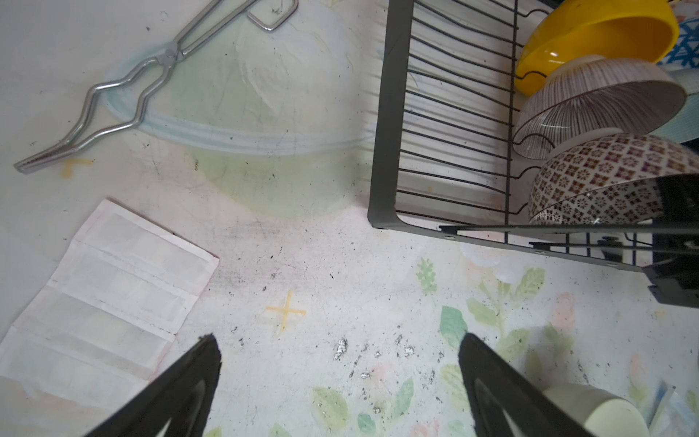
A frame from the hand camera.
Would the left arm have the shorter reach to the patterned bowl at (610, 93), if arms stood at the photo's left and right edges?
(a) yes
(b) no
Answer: (b)
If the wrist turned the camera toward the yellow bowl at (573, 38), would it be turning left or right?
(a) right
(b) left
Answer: (a)
